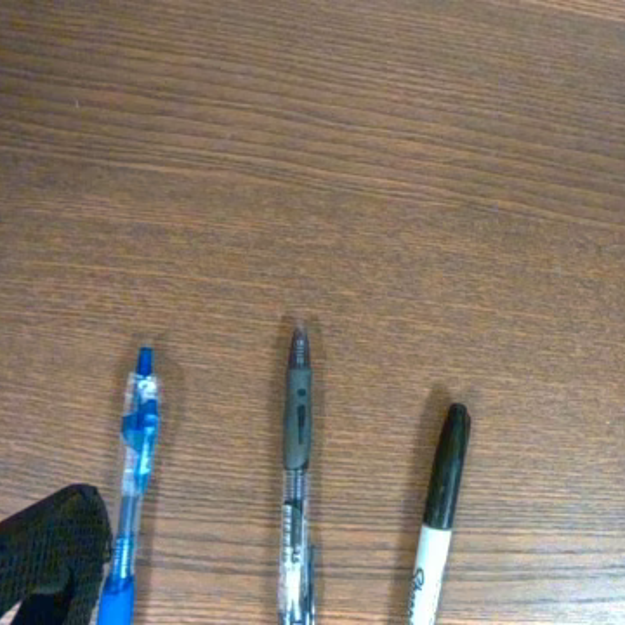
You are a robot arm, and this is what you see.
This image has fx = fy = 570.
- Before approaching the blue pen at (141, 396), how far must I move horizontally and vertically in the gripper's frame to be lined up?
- left by 0.099 m, then down by 0.057 m
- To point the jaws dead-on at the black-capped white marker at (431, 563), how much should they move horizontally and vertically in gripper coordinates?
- right by 0.018 m, then down by 0.118 m
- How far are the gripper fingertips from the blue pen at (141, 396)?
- 0.164 m
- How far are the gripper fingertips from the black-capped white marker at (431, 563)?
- 0.148 m
